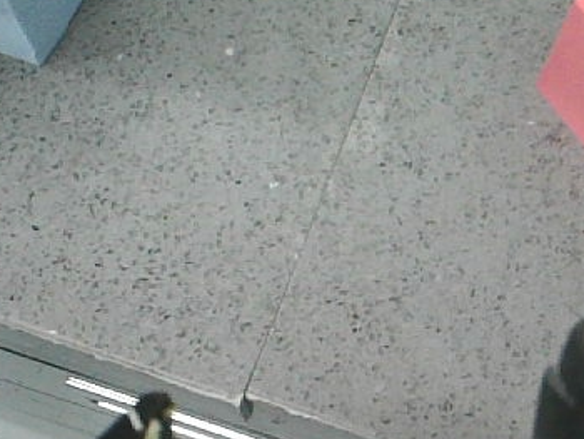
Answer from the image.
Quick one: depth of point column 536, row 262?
32.1 centimetres
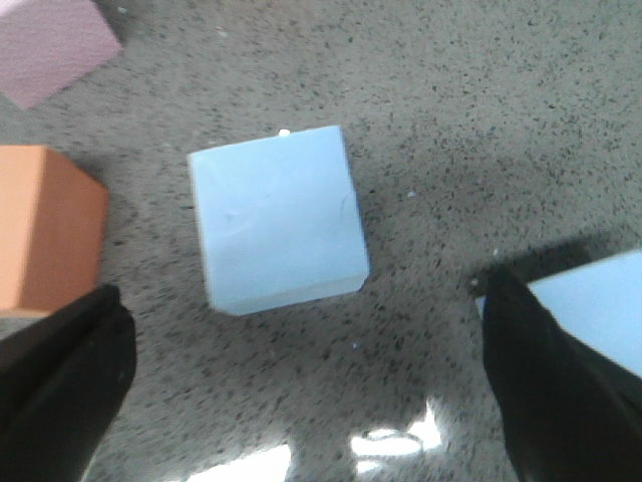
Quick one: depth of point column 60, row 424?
7.1 centimetres
